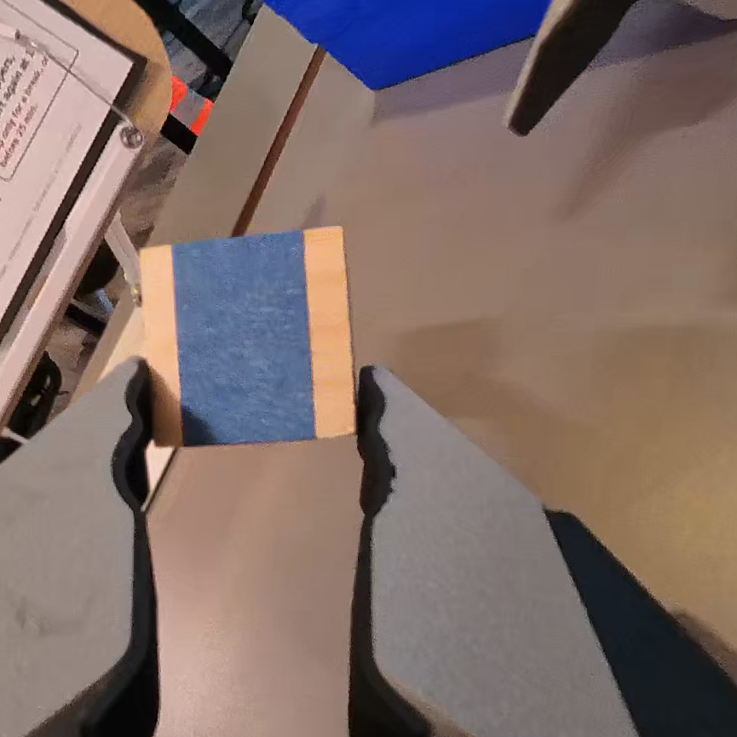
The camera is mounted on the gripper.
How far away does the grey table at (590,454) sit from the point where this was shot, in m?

about 0.242 m

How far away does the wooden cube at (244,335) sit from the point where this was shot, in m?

about 0.127 m

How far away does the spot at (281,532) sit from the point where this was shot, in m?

about 0.318 m

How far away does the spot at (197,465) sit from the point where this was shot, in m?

about 0.394 m

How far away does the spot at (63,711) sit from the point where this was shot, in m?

about 0.060 m

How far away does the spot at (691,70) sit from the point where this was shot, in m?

about 0.302 m

